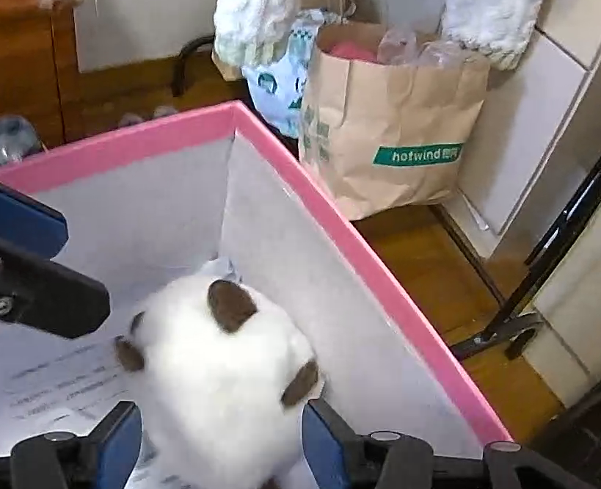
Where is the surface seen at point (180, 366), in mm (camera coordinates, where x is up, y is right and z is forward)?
(-42, -40, 181)

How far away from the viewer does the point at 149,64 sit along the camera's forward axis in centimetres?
135.4

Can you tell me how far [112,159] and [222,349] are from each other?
0.079 metres

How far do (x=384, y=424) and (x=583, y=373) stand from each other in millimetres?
952

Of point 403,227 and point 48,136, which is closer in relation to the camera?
point 48,136

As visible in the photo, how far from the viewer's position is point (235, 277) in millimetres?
255

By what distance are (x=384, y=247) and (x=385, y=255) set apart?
0.022m

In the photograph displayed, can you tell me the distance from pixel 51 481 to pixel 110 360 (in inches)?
6.86

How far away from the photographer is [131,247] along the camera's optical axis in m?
0.231

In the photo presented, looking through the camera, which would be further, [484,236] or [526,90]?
[484,236]

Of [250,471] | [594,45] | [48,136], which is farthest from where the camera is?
[48,136]

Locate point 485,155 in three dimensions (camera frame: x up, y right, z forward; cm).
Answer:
(19.6, 40.3, 113.3)

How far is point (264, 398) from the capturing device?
184mm

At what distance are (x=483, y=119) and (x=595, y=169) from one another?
0.868 ft

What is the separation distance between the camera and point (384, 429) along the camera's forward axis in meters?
0.175

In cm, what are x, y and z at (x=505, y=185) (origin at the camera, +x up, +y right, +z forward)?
(13.1, 44.3, 111.6)

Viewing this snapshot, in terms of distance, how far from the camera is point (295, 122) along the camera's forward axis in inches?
43.74

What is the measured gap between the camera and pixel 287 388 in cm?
18.9

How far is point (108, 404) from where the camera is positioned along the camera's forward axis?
227mm

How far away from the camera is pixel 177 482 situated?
21.0 cm

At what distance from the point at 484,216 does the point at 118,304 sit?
1.067 m

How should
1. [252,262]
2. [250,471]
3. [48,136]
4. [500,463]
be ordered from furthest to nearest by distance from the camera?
[48,136] → [252,262] → [250,471] → [500,463]

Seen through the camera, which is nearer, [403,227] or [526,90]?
[526,90]
